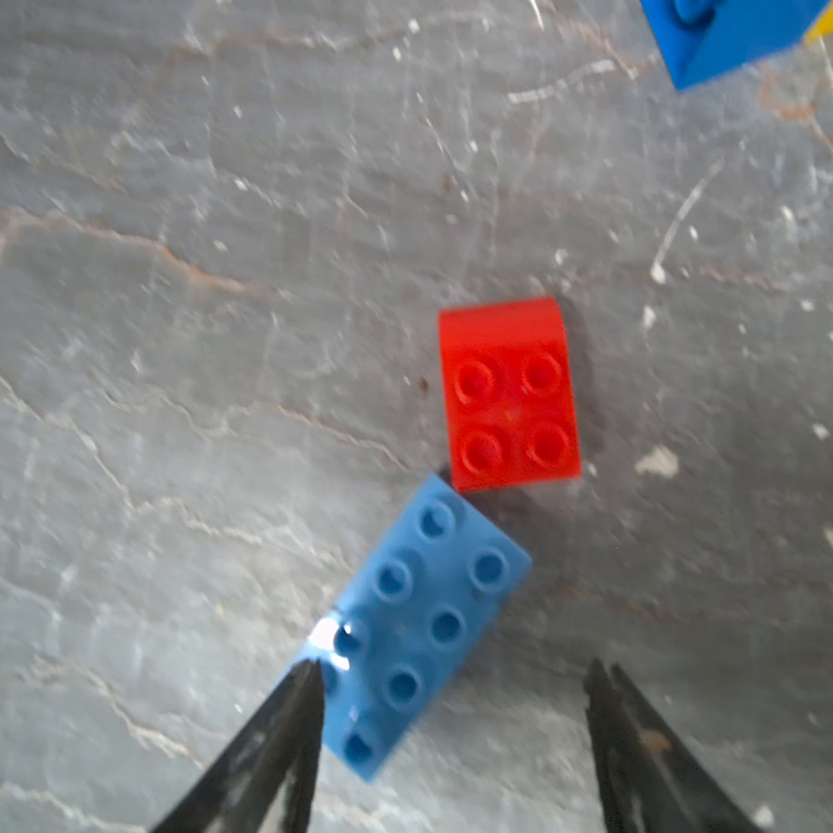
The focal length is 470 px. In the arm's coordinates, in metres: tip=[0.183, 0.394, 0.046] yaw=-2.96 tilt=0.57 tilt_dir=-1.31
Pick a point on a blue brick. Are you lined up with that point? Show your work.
Blue brick: pixel (418, 620)
Going straight down, the gripper lands at: (467, 660)
Gap right in the image ≈ -0.011 m
Gap up in the image ≈ 0.008 m
Image right, in the arm's axes = (cos(yaw), sin(yaw)) = (cos(-2.96), sin(-2.96)) = (-0.984, -0.181)
Image up, in the arm's axes = (-sin(yaw), cos(yaw)) = (0.181, -0.984)
Move = gap right * image right + gap up * image up = -0.011 * (-0.984, -0.181) + 0.008 * (0.181, -0.984) = (0.012, -0.006) m
Target = tip + move = (0.183, 0.394) + (0.012, -0.006) = (0.195, 0.388) m
Length of the move = sqrt(0.012^2 + (-0.006)^2) = 0.013 m
Lined up (within 0.02 m)? 0.013 < 0.02, so yes
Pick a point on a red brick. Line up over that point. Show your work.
Red brick: pixel (509, 391)
Going straight down, the gripper lands at: (467, 660)
Gap right in the image ≈ 0.011 m
Gap up in the image ≈ 0.058 m
Image right, in the arm's axes = (cos(yaw), sin(yaw)) = (cos(-2.96), sin(-2.96)) = (-0.984, -0.181)
Image up, in the arm's axes = (-sin(yaw), cos(yaw)) = (0.181, -0.984)
Move = gap right * image right + gap up * image up = 0.011 * (-0.984, -0.181) + 0.058 * (0.181, -0.984) = (0.000, -0.059) m
Target = tip + move = (0.183, 0.394) + (0.000, -0.059) = (0.183, 0.335) m
Length of the move = sqrt(0.000^2 + (-0.059)^2) = 0.059 m
Lined up already (within 0.02 m)? 0.059 >= 0.02, so no
